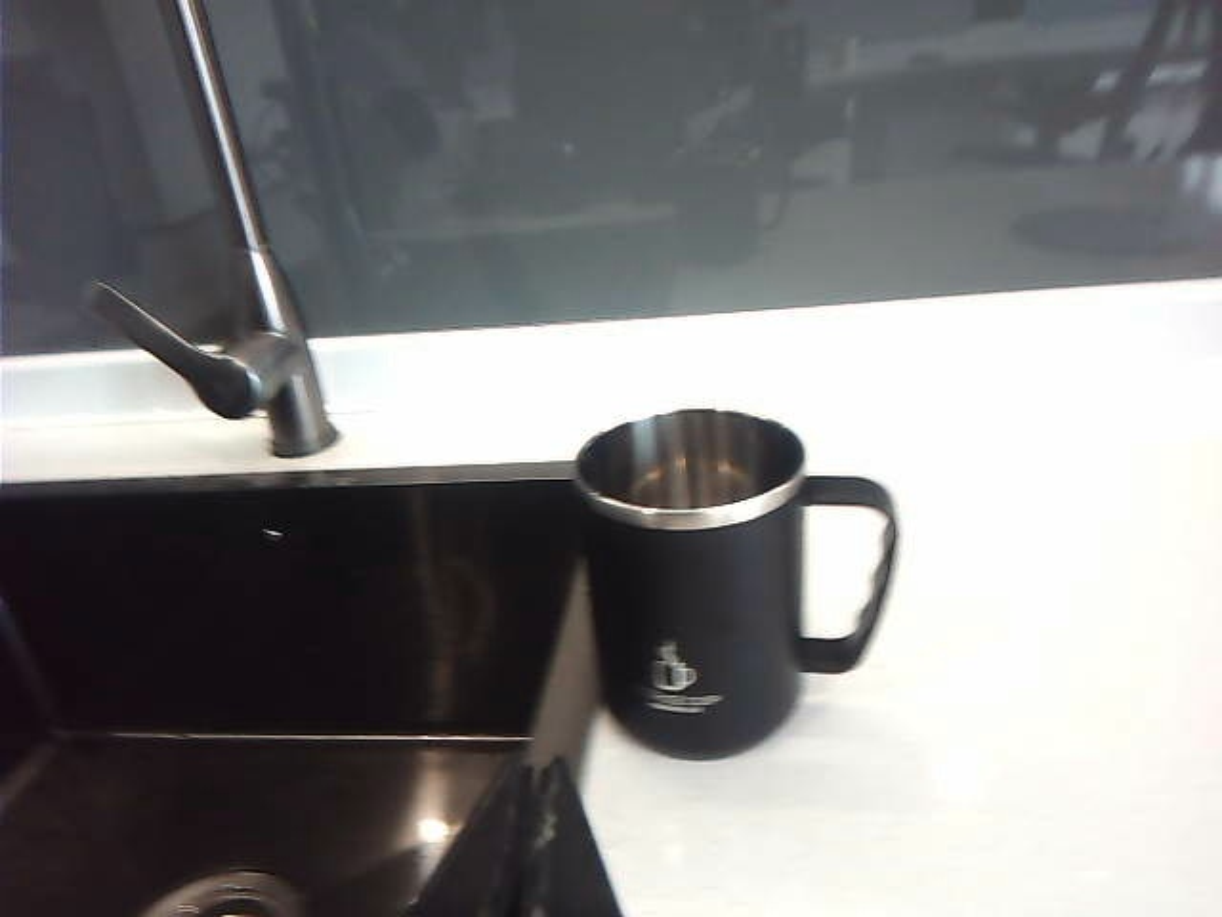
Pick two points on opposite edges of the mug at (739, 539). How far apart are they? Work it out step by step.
Actual size ≈ 12.3 cm
Opposite edges: (723, 412), (766, 738)
Size in the image = √((766 − 723)² + (738 − 412)²) = 329 px
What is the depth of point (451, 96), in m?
0.58
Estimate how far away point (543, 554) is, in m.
0.54
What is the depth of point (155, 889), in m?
0.52
